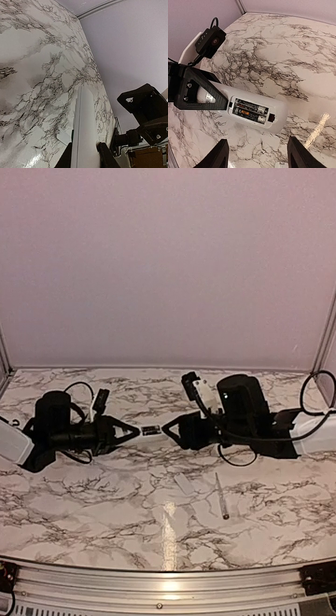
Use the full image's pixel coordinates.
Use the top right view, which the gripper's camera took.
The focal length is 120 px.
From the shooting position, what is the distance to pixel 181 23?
1.614 ft

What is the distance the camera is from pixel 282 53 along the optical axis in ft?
1.15

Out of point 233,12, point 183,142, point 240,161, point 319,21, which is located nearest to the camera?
point 240,161

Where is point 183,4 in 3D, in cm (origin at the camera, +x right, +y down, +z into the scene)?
(-34.7, -39.4, 44.9)

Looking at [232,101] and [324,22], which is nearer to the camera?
[232,101]

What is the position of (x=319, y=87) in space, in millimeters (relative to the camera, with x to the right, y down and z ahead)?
(157, 8, 252)

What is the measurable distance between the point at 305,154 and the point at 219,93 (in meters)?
0.13

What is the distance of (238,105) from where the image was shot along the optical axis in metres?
0.15

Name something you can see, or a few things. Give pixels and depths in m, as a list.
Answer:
- white remote control (279,112): 0.139 m

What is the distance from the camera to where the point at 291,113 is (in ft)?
0.81

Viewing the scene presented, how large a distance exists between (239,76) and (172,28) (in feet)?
1.49

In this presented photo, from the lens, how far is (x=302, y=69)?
29.6cm

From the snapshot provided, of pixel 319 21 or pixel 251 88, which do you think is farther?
pixel 319 21

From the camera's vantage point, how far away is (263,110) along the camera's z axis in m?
0.14

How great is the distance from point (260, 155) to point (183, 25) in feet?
2.12

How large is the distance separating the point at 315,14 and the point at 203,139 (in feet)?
1.96

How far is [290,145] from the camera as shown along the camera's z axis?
0.09m

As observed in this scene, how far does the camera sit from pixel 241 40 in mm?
474
